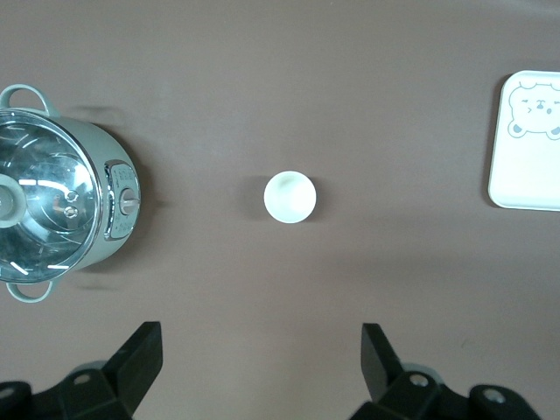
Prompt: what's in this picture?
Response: A pale electric pot with a clear lid is on the left, a small round white object is in the middle, and a white tray with a bear drawing is on the right, with two black gripper parts at the bottom.

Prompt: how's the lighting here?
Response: Fairly even, with soft shadows and some glare on the lid

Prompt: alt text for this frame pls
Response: Robot gripper view of a lidded electric pot, a small round white object and a white bear tray on a plain surface.

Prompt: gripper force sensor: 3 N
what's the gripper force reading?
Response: 3 N

Prompt: Now find how far the white bear tray near 528,176 is from the spot at 325,190.
Response: ~338 millimetres

Prompt: Which of the spot at 542,374 and the spot at 30,114 is at the front, depth-wise?
Response: the spot at 30,114

